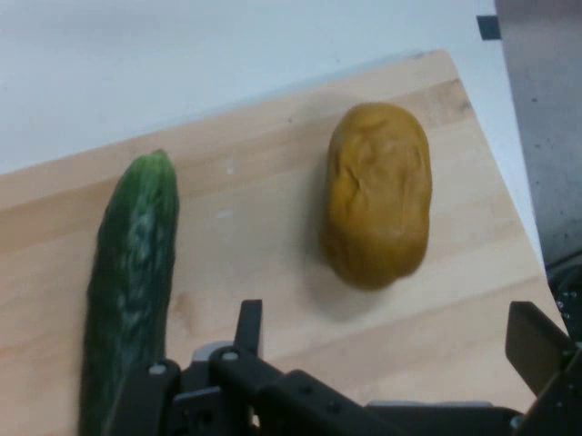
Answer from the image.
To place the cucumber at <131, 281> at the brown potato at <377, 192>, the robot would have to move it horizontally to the right in the image.
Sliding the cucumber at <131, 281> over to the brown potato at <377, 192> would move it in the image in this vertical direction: up.
